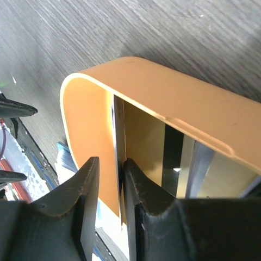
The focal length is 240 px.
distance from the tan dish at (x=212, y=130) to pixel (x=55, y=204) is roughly 6 cm
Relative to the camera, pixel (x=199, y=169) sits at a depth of 13 cm.
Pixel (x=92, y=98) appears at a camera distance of 15 cm.
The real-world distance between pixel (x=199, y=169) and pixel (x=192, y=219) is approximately 10 cm.
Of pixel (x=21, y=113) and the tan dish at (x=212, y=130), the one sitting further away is pixel (x=21, y=113).
